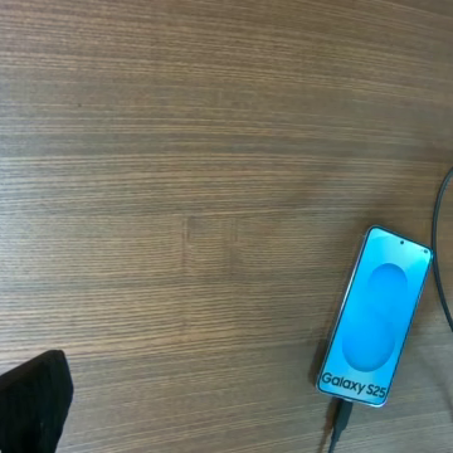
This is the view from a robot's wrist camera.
The gap from the gripper tips to the cyan-screened smartphone @ (390,271) is around 274 mm.
